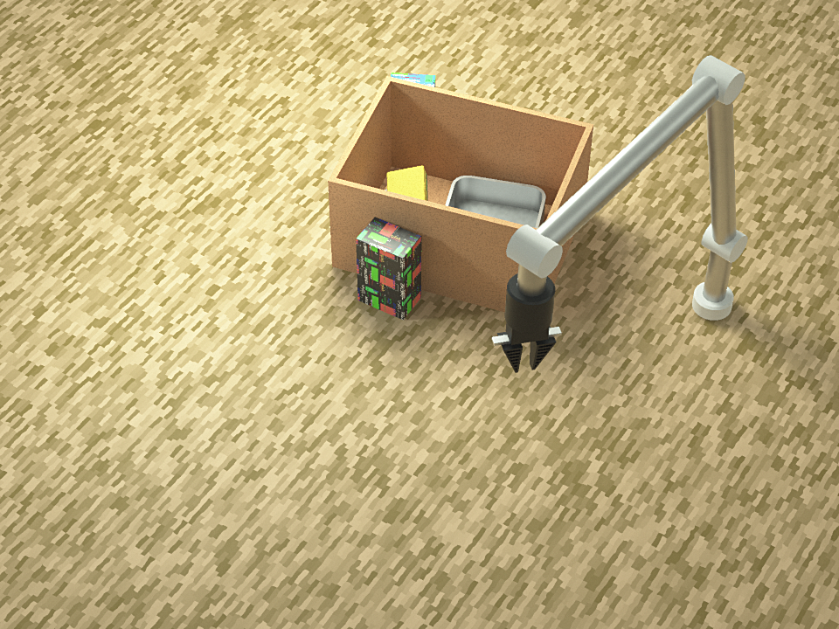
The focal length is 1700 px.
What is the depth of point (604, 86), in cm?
349.8
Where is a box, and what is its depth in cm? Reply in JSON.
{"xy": [389, 267], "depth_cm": 298.5}
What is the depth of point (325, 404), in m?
2.938
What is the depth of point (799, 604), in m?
2.673
